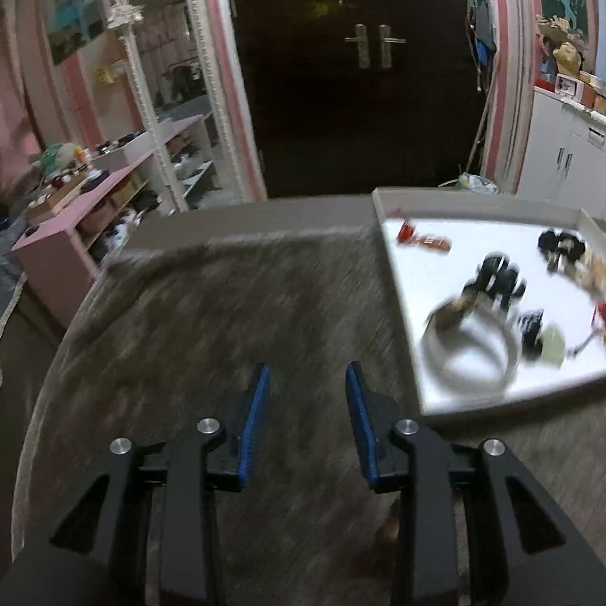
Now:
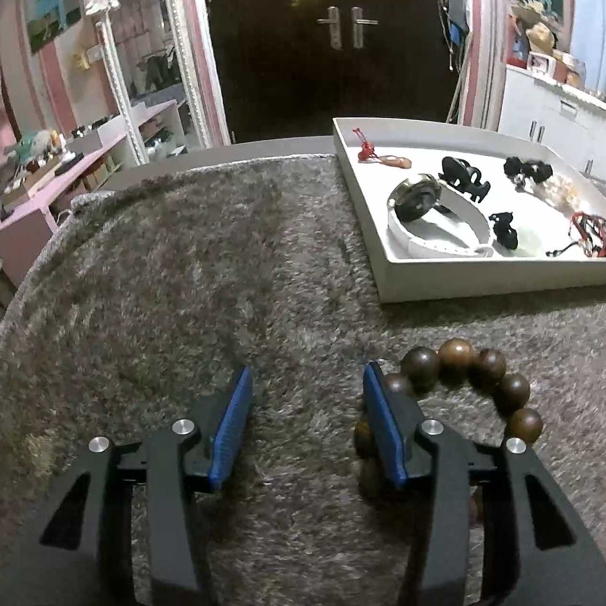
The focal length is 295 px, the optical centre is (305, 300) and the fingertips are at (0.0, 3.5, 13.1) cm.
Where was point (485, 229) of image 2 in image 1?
[514, 346]
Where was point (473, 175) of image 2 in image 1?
[510, 281]
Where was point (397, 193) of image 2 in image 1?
[438, 314]
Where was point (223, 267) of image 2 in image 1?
[267, 376]
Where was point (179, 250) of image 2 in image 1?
[223, 349]
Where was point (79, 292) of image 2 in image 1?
[124, 380]
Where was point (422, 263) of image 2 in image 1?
[453, 406]
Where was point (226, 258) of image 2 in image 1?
[271, 366]
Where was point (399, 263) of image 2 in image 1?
[433, 406]
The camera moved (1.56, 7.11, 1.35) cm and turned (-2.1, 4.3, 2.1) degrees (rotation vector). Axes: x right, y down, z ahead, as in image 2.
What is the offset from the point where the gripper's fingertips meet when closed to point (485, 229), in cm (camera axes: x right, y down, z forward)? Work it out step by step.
Same point in image 1: (514, 346)
Lens distortion: too large to triangulate
Depth ≈ 16.7 cm
Right of the camera ≈ 12.0 cm
Down from the camera ≈ -4.7 cm
Offset = (right, down, depth) - fingertips = (12.0, -4.7, 16.7) - (0.0, 3.5, 13.1) = (12.0, -8.2, 3.6) cm
If I closed now, would that point be between the fingertips? no
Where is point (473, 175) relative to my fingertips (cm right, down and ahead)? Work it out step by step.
Same point in image 1: (510, 281)
Lens distortion: too large to triangulate
Depth ≈ 20.1 cm
Right of the camera ≈ 14.0 cm
Down from the camera ≈ -10.4 cm
Offset = (right, down, depth) - fingertips = (14.0, -10.4, 20.1) - (0.0, 3.5, 13.1) = (14.0, -13.9, 7.0) cm
If I closed now, would that point be between the fingertips? no
